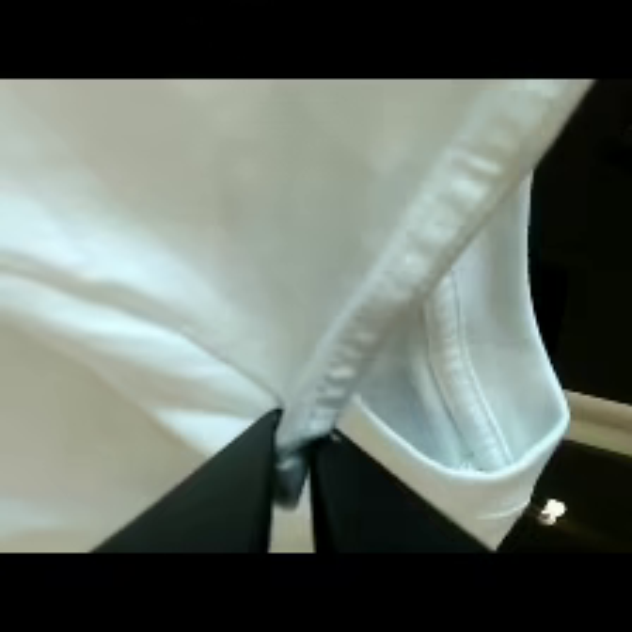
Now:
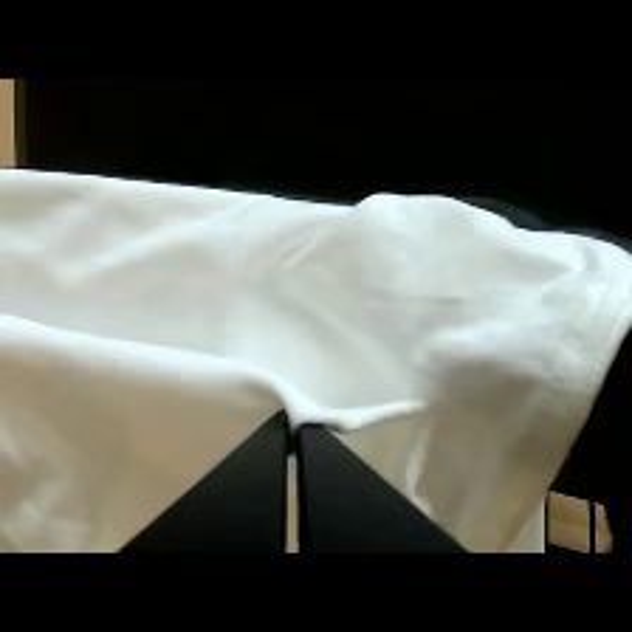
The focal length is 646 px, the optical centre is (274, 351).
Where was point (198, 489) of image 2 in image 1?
on the gripper
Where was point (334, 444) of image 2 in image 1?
on the gripper
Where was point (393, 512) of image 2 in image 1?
on the gripper
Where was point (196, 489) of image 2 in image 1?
on the gripper
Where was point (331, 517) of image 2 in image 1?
on the gripper
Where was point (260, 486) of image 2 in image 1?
on the gripper
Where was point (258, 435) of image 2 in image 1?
on the gripper
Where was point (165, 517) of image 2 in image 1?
on the gripper
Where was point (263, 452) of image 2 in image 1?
on the gripper
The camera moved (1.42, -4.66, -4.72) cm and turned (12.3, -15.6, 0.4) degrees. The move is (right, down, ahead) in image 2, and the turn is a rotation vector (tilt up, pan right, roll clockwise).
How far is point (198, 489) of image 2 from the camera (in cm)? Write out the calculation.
Same point in image 1: it moves with the camera, so can't triangulate
Depth by eye ≈ 11.9 cm
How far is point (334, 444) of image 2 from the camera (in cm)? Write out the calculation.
Same point in image 1: it moves with the camera, so can't triangulate
Depth by eye ≈ 14.2 cm
